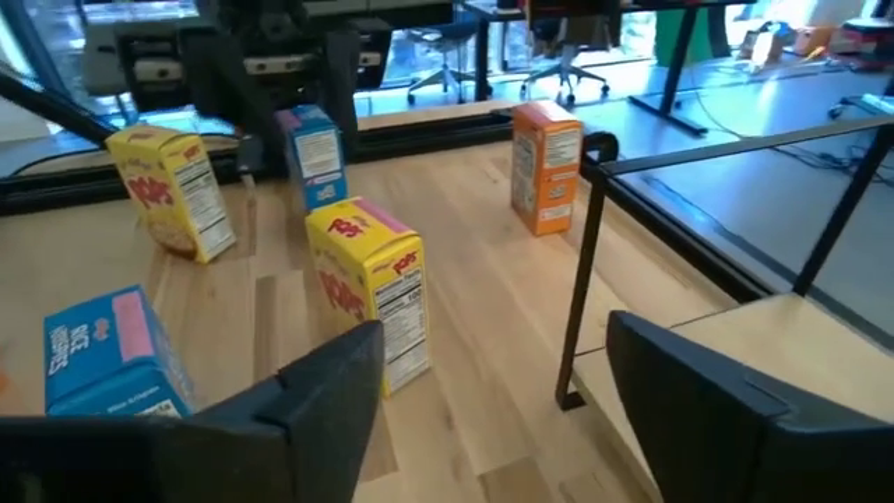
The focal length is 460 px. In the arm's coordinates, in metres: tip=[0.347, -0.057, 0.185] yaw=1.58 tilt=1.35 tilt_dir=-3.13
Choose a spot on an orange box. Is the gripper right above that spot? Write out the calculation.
Orange box: at (548, 130)
Going straight down, the gripper lands: below the picture
Gap right in the picture ~ 0.072 m
Gap up in the picture ~ 0.333 m
Picture right, in the arm's axes = (cos(yaw), sin(yaw)) = (cos(1.58), sin(1.58)) = (-0.009, 1.000)
Picture up, in the arm's axes = (-sin(yaw), cos(yaw)) = (-1.000, -0.009)
Move = gap right * picture right + gap up * picture up = 0.072 * (-0.009, 1.000) + 0.333 * (-1.000, -0.009) = (-0.334, 0.069) m
New position = tip + move = (0.347, -0.057) + (-0.334, 0.069) = (0.013, 0.012) m
Length of the move = sqrt((-0.334)**2 + 0.069**2) = 0.341 m
Lined up (within 0.02 m)? 0.341 >= 0.02, so no
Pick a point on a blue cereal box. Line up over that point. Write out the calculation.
Blue cereal box: at (314, 154)
Going straight down, the gripper lands: below the picture
Gap right in the picture ~ -0.149 m
Gap up in the picture ~ 0.331 m
Picture right, in the arm's axes = (cos(yaw), sin(yaw)) = (cos(1.58), sin(1.58)) = (-0.009, 1.000)
Picture up, in the arm's axes = (-sin(yaw), cos(yaw)) = (-1.000, -0.009)
Move = gap right * picture right + gap up * picture up = -0.149 * (-0.009, 1.000) + 0.331 * (-1.000, -0.009) = (-0.330, -0.152) m
New position = tip + move = (0.347, -0.057) + (-0.330, -0.152) = (0.017, -0.209) m
Length of the move = sqrt((-0.330)**2 + (-0.152)**2) = 0.363 m
Lined up before moving (within 0.02 m)? 0.363 >= 0.02, so no
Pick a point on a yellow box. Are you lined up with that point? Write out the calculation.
Yellow box: at (159, 154)
Going straight down, the gripper lands: below the picture
Gap right in the picture ~ -0.267 m
Gap up in the picture ~ 0.286 m
Picture right, in the arm's axes = (cos(yaw), sin(yaw)) = (cos(1.58), sin(1.58)) = (-0.009, 1.000)
Picture up, in the arm's axes = (-sin(yaw), cos(yaw)) = (-1.000, -0.009)
Move = gap right * picture right + gap up * picture up = -0.267 * (-0.009, 1.000) + 0.286 * (-1.000, -0.009) = (-0.284, -0.270) m
New position = tip + move = (0.347, -0.057) + (-0.284, -0.270) = (0.063, -0.327) m
Length of the move = sqrt((-0.284)**2 + (-0.270)**2) = 0.392 m
Lined up (within 0.02 m)? 0.392 >= 0.02, so no
